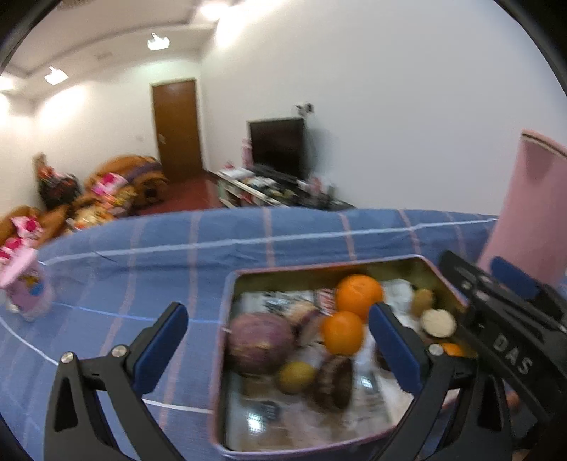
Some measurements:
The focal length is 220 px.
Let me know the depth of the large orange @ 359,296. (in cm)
18 centimeters

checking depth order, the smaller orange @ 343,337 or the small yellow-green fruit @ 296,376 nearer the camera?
The small yellow-green fruit

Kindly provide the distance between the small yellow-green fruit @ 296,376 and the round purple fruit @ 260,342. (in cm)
4 centimeters

